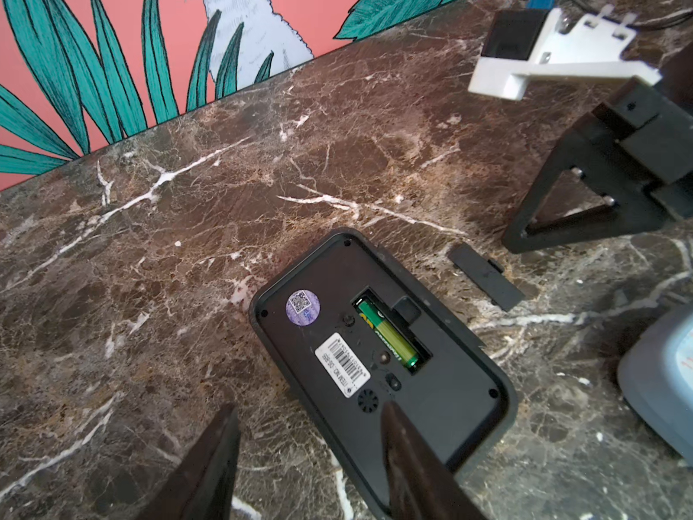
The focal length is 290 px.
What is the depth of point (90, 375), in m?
0.236
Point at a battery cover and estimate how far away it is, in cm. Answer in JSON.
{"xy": [485, 276], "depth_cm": 22.6}
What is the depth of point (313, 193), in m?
0.284
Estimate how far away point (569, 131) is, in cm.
16.5
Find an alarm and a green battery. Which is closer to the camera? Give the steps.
Alarm: pixel (451, 404), depth ~ 16.2 cm
Green battery: pixel (387, 335), depth ~ 18.9 cm
Depths: 16.2 < 18.9
Answer: alarm
